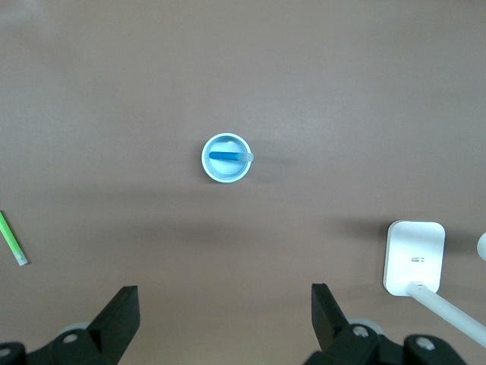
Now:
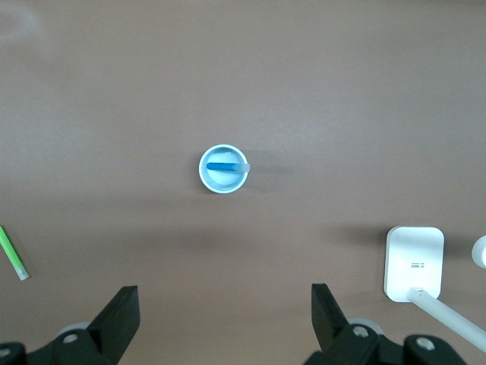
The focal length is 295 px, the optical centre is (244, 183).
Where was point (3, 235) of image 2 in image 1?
[2, 220]
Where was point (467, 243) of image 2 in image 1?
[467, 239]
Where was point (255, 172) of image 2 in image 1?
[258, 162]
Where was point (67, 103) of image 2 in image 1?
[69, 88]
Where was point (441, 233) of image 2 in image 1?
[442, 228]
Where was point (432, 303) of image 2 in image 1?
[431, 297]
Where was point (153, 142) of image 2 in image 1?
[156, 130]
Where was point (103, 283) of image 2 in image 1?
[103, 270]
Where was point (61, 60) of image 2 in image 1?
[62, 43]
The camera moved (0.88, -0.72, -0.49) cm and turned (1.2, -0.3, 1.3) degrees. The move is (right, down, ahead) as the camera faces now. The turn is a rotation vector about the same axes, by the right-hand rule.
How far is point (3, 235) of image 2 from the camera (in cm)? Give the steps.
Match in image 1: (2, 220)
Lens distortion: small
With the camera's turn undone = (2, 220) rotated by (-1.2, 0.3, -1.3) degrees = (5, 232)
Shift in y = 232 − 235 = -3 px, too small to triangulate
Depth by eye ≈ 63.4 cm
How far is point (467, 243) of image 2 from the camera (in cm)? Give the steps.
Match in image 1: (467, 239)
Lens distortion: small
With the camera's turn undone = (467, 239) rotated by (-1.2, 0.3, -1.3) degrees = (472, 241)
Shift in x = 472 − 467 = 5 px, too small to triangulate
Depth by eye ≈ 64.5 cm
